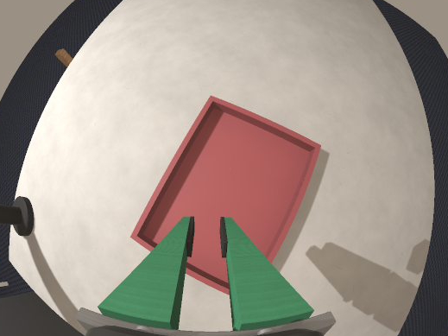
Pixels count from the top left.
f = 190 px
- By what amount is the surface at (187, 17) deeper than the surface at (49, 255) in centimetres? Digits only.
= 10.9
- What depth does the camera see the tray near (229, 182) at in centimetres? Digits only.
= 24.8
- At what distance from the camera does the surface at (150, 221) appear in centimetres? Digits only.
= 23.9
